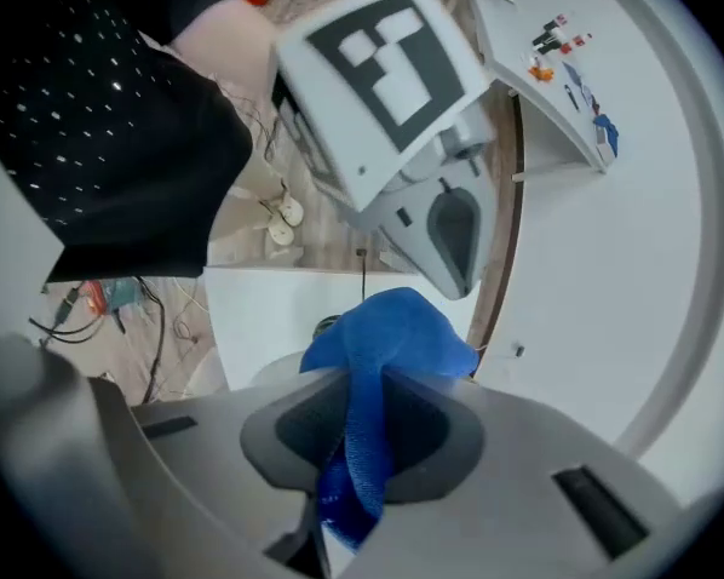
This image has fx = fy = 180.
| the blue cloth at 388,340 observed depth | 106 millimetres |
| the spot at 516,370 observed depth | 1074 millimetres |
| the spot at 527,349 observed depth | 1020 millimetres |
